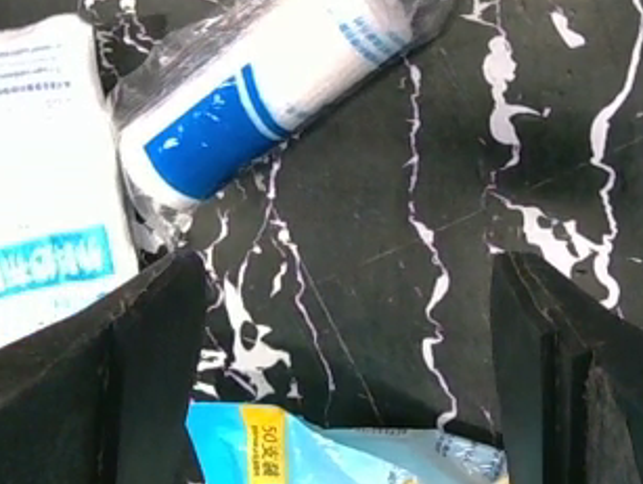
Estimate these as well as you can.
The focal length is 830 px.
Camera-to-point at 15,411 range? 0.08m
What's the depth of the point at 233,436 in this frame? 0.25m
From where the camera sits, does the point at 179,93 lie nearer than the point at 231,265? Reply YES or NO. YES
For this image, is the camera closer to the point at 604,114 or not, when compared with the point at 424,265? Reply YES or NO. YES
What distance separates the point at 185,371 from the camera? 0.14m
